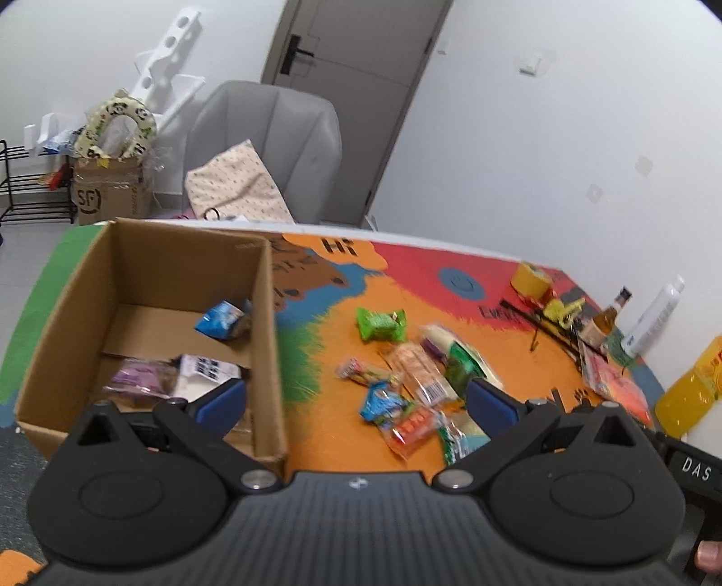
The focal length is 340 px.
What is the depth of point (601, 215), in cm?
78.1
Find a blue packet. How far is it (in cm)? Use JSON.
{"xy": [224, 322], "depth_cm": 27.8}
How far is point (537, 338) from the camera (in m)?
0.506
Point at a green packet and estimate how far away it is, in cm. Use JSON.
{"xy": [374, 326], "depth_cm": 36.6}
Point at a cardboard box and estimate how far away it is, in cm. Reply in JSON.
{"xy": [144, 283], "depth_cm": 27.8}
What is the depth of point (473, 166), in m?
1.299
